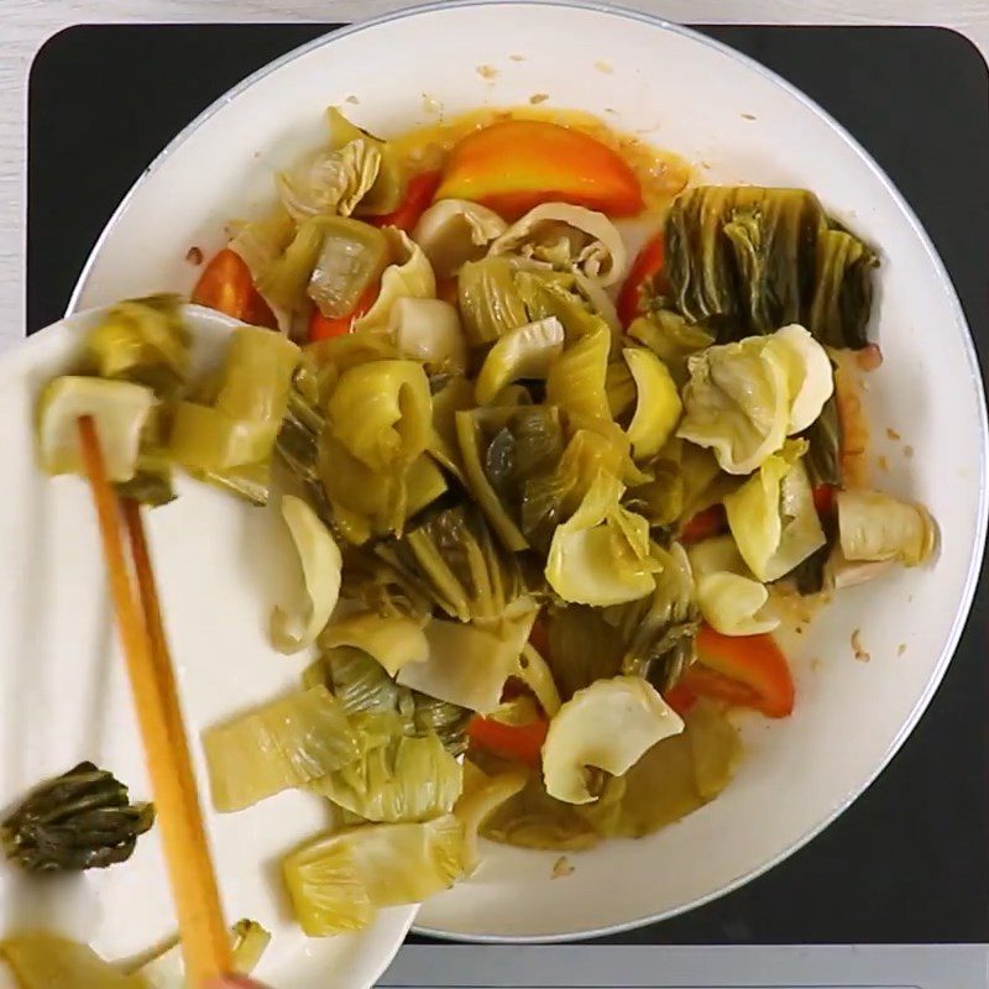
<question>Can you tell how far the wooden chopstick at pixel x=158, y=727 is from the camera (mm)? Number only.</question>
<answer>507</answer>
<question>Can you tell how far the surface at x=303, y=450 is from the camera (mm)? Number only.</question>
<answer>550</answer>
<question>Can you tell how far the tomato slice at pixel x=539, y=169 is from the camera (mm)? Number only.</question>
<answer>605</answer>
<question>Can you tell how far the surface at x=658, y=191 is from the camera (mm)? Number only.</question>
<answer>632</answer>
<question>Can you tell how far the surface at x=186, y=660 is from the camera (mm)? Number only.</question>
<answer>526</answer>
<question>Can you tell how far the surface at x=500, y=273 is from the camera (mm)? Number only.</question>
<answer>595</answer>
